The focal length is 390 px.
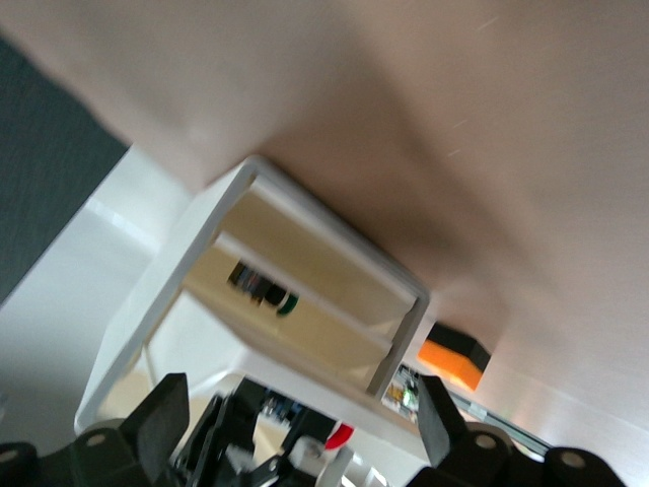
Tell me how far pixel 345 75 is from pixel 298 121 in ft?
0.270

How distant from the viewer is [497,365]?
2.132 ft

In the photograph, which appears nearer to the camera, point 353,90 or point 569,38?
point 569,38

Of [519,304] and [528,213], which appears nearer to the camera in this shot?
[528,213]

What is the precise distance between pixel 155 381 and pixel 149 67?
0.918 ft

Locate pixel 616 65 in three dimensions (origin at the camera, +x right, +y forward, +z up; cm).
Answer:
(9.9, 13.5, 6.3)

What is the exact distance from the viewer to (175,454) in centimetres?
37.8

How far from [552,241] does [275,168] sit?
10.56 inches

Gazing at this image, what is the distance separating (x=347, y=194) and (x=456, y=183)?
133mm

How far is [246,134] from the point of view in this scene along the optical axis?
37.4 cm

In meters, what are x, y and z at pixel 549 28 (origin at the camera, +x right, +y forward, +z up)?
(0.077, 0.136, 0.076)

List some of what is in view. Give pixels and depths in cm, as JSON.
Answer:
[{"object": "cabinet", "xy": [334, 237], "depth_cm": 43.7}]

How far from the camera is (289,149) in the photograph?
13.82 inches

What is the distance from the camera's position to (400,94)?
208mm

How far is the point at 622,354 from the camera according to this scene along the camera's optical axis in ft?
1.111

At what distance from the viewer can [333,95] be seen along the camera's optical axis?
242mm

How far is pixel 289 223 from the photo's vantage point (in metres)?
0.452

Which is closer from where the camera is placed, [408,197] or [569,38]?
[569,38]
